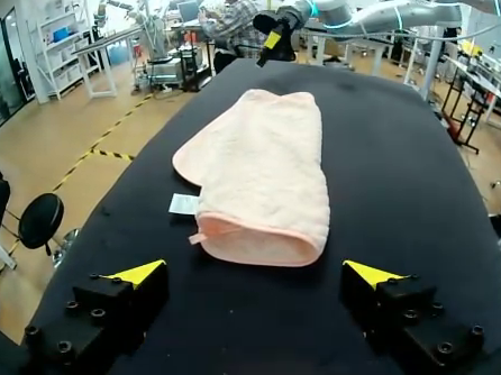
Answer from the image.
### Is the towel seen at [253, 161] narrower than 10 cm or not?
no

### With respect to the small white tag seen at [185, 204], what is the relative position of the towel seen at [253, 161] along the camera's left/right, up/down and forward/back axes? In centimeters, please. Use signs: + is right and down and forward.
(+9.1, -6.0, +2.9)

